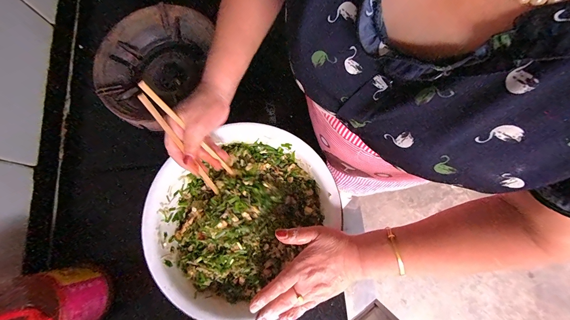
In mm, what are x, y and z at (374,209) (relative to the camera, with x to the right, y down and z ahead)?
(425, 234, 1230)

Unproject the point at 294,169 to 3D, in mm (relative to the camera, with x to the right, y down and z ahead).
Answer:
(16, 16, 430)

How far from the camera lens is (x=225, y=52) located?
0.345 m

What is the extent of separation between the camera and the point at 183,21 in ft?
1.636

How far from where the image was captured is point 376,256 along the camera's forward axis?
324 millimetres

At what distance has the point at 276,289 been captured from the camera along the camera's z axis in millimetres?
320

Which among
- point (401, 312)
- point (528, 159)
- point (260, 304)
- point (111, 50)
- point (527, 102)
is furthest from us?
point (401, 312)

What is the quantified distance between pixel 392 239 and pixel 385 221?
97.5 cm

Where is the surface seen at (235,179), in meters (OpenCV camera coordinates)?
(-0.078, 0.030, 0.410)

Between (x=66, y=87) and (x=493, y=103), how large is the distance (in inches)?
28.28

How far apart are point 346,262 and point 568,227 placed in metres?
0.215

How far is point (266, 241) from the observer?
0.416 m

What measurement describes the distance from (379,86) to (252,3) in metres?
0.220

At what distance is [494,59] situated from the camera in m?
0.161

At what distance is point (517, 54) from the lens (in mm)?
154

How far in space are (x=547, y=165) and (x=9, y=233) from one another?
0.688m

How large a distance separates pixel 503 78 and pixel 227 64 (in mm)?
294

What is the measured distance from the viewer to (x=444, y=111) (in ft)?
0.626

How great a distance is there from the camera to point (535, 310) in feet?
3.577

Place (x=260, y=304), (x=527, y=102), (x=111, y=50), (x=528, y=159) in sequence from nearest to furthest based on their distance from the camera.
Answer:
(x=527, y=102), (x=528, y=159), (x=260, y=304), (x=111, y=50)

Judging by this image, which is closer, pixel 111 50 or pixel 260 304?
pixel 260 304

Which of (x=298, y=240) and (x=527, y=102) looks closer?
(x=527, y=102)

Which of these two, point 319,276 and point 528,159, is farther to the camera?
point 319,276
